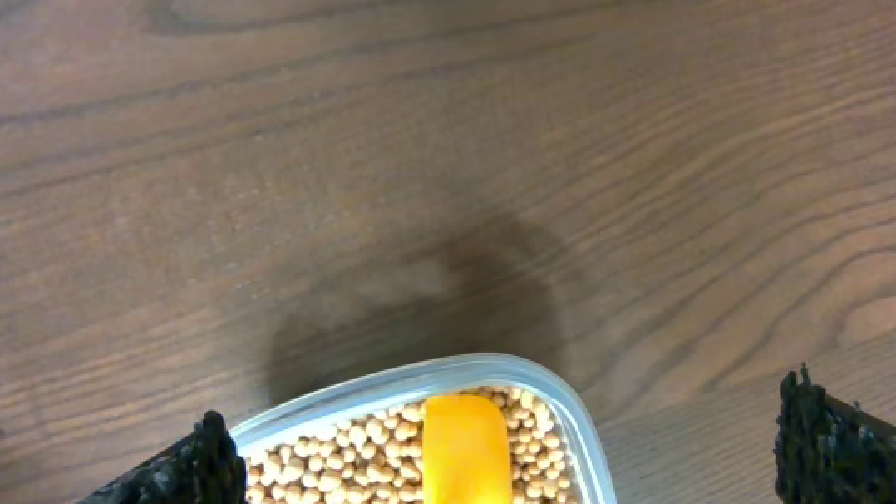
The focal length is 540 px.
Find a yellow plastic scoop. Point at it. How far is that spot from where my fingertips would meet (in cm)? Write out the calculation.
Where the fingertips would meet: pixel (487, 454), depth: about 9.5 cm
Yellow plastic scoop: pixel (466, 433), depth: about 19.6 cm
Forward = object depth - fingertip depth = 19.6 - 9.5 = 10.1 cm
Right of the fingertips: about -0.8 cm
Down from the fingertips: about 2.9 cm
Total distance = sqrt(forward^2 + right^2 + down^2) = sqrt(10.1^2 + (-0.8)^2 + 2.9^2) = 10.5 cm
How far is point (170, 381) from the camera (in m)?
0.262
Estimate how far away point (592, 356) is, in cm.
28.2
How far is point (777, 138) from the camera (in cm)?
29.0
